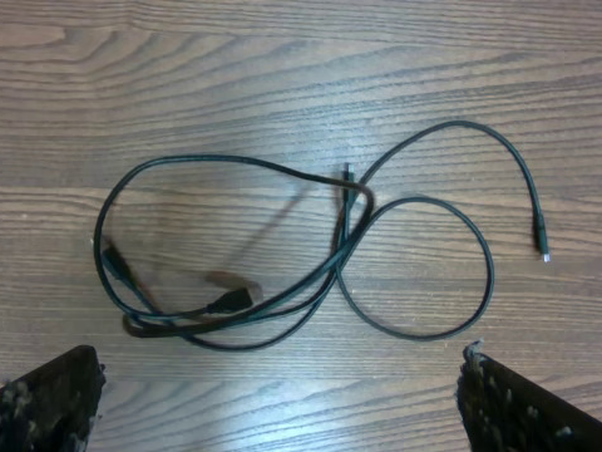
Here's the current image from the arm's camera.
Relative to the camera, the point at <182, 155> sits at a depth of 12.7 inches.
Relative to the camera, the point at <588, 355> sits at a depth of 15.0 inches.
Relative to the camera, the point at <509, 359> sits at a depth of 14.7 inches.
Relative to the camera, the point at <187, 160> sits at a depth of 12.7 inches.
Relative to the camera, the point at <358, 108> sits at a depth of 13.2 inches.
Relative to the camera, the point at <442, 142> sits at a depth of 13.7 inches.
From the point at <509, 359> to the point at <588, 355> it is 3.0 inches.
